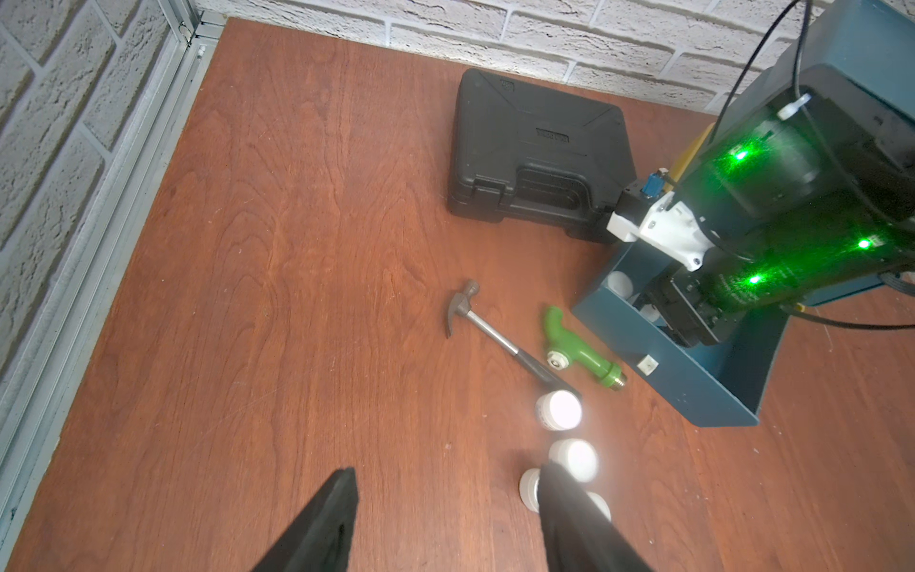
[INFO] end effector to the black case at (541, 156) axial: 34 cm
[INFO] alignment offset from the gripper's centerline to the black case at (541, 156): 11 cm right, then 5 cm up
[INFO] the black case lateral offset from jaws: 11 cm right
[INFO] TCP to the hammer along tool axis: 24 cm
